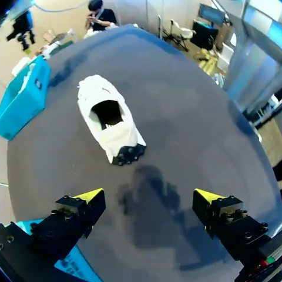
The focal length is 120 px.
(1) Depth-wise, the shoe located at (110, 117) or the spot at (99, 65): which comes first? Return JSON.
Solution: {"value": "shoe located at (110, 117)"}
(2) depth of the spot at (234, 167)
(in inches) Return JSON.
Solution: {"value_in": 10.1}
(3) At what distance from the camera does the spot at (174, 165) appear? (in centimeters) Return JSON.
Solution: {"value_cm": 27.5}
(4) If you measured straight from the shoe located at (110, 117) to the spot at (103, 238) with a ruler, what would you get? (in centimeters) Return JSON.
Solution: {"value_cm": 29.7}
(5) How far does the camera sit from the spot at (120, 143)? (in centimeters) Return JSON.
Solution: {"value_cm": 20.4}
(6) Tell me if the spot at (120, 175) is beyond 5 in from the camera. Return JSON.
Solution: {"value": true}
